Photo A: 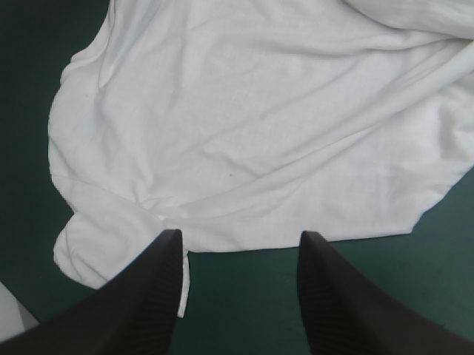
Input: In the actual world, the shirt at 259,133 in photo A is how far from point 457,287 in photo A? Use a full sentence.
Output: The shirt at 259,133 in photo A and point 457,287 in photo A are 0.196 m apart.
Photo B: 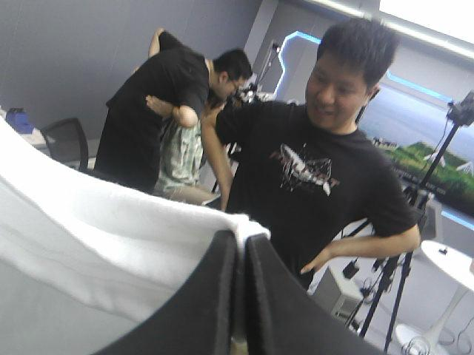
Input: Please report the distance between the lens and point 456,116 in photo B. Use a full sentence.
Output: Point 456,116 in photo B lies at roughly 1.723 m from the camera.
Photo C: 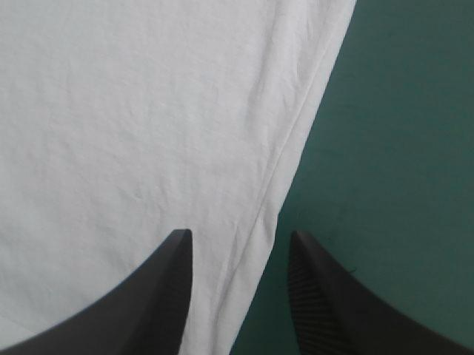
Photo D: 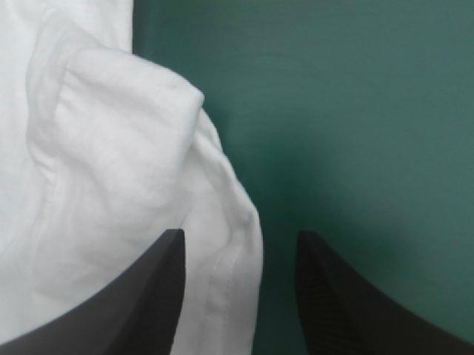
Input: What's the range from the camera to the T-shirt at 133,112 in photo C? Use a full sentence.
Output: The camera is separated from the T-shirt at 133,112 in photo C by 0.249 m.
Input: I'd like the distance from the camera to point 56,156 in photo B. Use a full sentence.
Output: The distance from the camera to point 56,156 in photo B is 2.033 m.
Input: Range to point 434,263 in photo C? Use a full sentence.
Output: The distance from the camera to point 434,263 in photo C is 0.221 m.
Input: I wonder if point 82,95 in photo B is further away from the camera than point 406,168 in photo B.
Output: No.
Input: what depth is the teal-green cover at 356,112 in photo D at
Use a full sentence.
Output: The camera sees the teal-green cover at 356,112 in photo D at a depth of 0.145 m.
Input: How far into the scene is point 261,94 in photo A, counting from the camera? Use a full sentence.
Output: The distance between the lens and point 261,94 in photo A is 0.353 m.
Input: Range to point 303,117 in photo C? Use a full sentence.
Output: Point 303,117 in photo C has a depth from the camera of 0.235 m.
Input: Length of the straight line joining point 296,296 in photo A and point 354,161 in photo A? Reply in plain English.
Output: Straight-line distance, point 296,296 in photo A to point 354,161 in photo A: 0.122 m.
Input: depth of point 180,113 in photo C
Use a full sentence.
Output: The camera is separated from point 180,113 in photo C by 0.244 m.
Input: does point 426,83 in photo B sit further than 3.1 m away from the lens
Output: Yes.
